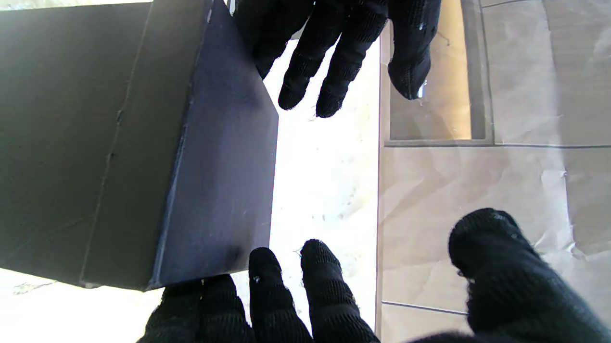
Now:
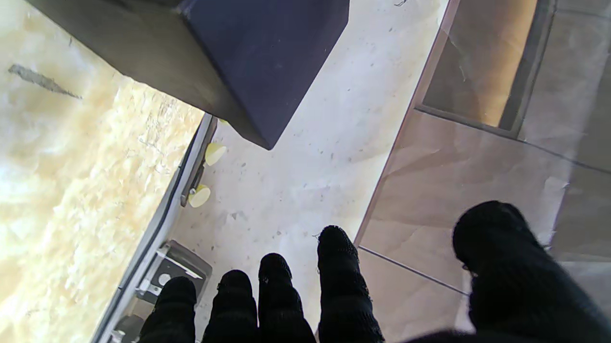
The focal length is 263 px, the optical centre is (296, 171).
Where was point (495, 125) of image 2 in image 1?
[468, 137]
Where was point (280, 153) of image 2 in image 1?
[273, 232]
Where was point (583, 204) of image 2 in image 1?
[590, 187]
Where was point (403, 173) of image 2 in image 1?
[397, 213]
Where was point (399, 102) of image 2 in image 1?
[367, 146]
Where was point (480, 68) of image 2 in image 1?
[433, 88]
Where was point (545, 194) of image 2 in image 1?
[546, 189]
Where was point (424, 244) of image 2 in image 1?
[445, 279]
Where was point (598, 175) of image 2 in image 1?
[592, 152]
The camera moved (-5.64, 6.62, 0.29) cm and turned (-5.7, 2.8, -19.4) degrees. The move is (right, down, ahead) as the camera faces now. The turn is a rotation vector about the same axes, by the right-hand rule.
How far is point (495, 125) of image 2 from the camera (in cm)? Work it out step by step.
In image 1: (468, 137)
Lens distortion: small
Corrected for the turn = (468, 137) rotated by (5.7, -2.8, 19.4) degrees = (457, 168)
Shift in y = 168 - 125 = 43 px
Pixels from centre = 168 - 171 = -3 px
Depth = (focal length * move down - pixels from centre * move ahead) / shift = (263 * 6.62 - (-3) * 0.29) / 43 = (1741.06 - (-0.87)) / 43 = 1741.93 / 43 = 40.5 cm
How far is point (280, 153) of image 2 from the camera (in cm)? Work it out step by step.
In image 1: (273, 232)
Lens distortion: small
Corrected for the turn = (273, 232) rotated by (5.7, -2.8, 19.4) degrees = (246, 193)
Shift in y = 193 - 153 = 40 px
Pixels from centre = 193 - 171 = 22 px
Depth = (focal length * move down - pixels from centre * move ahead) / shift = (263 * 6.62 - 22 * 0.29) / 40 = (1741.06 - 6.38) / 40 = 1734.68 / 40 = 43.4 cm
